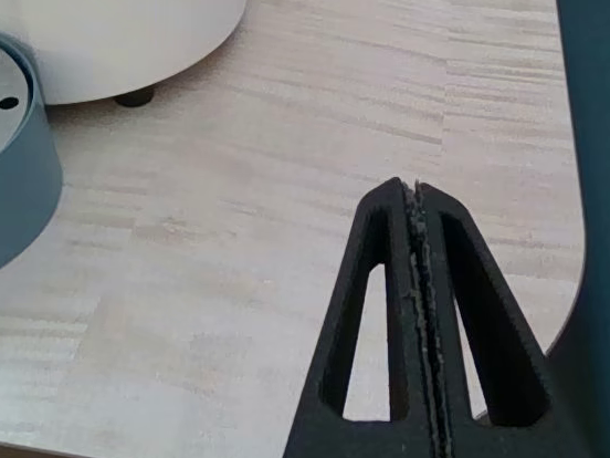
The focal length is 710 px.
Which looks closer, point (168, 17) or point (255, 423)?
point (255, 423)

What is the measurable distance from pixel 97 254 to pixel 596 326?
479mm

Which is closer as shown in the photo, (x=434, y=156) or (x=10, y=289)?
(x=10, y=289)

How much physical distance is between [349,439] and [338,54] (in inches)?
13.29

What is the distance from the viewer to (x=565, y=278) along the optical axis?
11.14 inches

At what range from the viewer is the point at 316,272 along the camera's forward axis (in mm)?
288

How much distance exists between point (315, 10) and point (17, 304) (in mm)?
245

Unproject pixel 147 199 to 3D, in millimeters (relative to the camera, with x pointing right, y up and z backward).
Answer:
(-69, 13, -318)

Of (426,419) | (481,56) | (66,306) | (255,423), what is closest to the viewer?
(426,419)

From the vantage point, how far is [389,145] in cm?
34.1

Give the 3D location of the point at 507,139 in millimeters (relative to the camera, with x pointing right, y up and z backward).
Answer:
(99, 43, -342)

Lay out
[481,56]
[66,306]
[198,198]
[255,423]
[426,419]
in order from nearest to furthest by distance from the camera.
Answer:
[426,419] < [255,423] < [66,306] < [198,198] < [481,56]

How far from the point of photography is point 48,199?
12.04 inches

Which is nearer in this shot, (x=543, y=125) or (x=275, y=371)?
(x=275, y=371)

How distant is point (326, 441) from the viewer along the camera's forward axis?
0.256ft

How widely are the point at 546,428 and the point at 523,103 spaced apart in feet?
1.010

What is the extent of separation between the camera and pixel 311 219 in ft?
1.012

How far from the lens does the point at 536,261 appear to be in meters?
0.289

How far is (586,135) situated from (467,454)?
0.785 metres

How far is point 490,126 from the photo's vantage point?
1.145ft

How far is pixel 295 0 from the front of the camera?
432 mm

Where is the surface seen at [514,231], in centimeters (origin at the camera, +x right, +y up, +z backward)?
(9.0, -0.1, -30.1)

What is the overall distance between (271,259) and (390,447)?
0.218 metres
